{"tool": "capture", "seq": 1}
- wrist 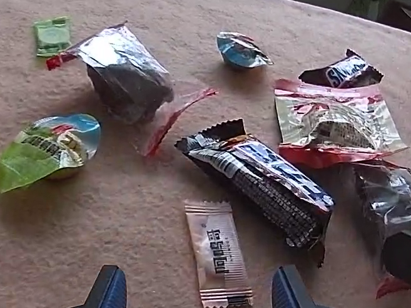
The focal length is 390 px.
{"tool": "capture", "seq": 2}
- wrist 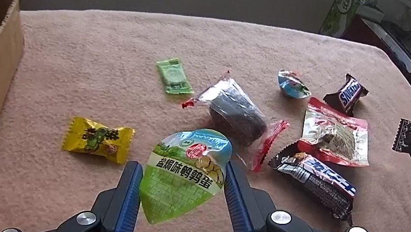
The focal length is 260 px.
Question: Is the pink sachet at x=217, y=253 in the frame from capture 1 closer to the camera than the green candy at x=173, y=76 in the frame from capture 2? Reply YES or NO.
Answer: YES

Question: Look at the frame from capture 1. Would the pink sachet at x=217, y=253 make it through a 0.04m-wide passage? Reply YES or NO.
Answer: YES

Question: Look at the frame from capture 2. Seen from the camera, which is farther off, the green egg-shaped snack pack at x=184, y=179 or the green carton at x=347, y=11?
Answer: the green carton

